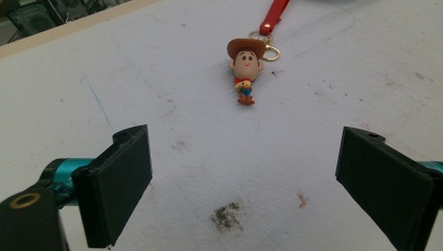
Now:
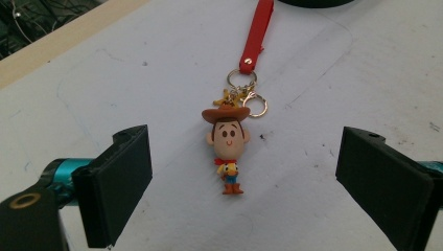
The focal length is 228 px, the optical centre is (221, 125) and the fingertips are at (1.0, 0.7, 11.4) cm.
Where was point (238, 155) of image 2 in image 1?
[253, 77]
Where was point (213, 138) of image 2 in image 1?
[234, 63]
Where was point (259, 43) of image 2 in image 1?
[277, 16]
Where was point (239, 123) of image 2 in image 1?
[256, 56]
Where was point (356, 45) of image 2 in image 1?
[358, 23]
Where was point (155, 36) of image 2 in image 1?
[194, 9]
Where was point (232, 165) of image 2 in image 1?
[247, 82]
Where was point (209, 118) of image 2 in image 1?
[232, 49]
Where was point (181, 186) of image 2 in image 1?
[204, 98]
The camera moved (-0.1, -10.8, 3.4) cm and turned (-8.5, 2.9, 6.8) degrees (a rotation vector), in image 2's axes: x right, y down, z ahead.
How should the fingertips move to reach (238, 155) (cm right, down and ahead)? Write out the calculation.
Same point in image 1: (253, 77)
Lens distortion: small
Without the rotation = (253, 77) rotated by (8.5, -2.9, -6.8) degrees = (234, 38)
Shift in y = 38 - 155 = -117 px
Pixels from centre = 38 - 125 = -87 px
Depth = (focal length * move down - pixels from centre * move ahead) / shift = (228 * (-10.8) - (-87) * 3.4) / (-117) = (-2462.4 - (-295.8)) / (-117) = -2166.6 / (-117) = 18.5 cm
Right of the camera = (x - centre x) * depth / focal length = (238 - 221) * 18.5 / 228 = 1.4 cm
Down from the camera = (y - centre y) * depth / focal length = (155 - 125) * 18.5 / 228 = 2.4 cm
From the fingertips = (right, down, depth) - fingertips = (1.4, 2.4, 18.5) - (1.0, 0.7, 11.4) = (0.4, 1.7, 7.1) cm
If I closed now, would that point be between the fingertips? no
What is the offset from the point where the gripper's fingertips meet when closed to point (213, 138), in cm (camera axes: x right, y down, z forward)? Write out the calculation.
Same point in image 1: (234, 63)
Lens distortion: small
Without the rotation = (234, 63) rotated by (8.5, -2.9, -6.8) degrees = (213, 25)
Shift in y = 25 - 138 = -113 px
Pixels from centre = 25 - 125 = -100 px
Depth = (focal length * move down - pixels from centre * move ahead) / shift = (228 * (-10.8) - (-100) * 3.4) / (-113) = (-2462.4 - (-340)) / (-113) = -2122.4 / (-113) = 18.8 cm
Right of the camera = (x - centre x) * depth / focal length = (213 - 221) * 18.8 / 228 = -0.7 cm
Down from the camera = (y - centre y) * depth / focal length = (138 - 125) * 18.8 / 228 = 1.1 cm
From the fingertips = (right, down, depth) - fingertips = (-0.7, 1.1, 18.8) - (1.0, 0.7, 11.4) = (-1.7, 0.4, 7.4) cm
If I closed now, would that point be between the fingertips? no
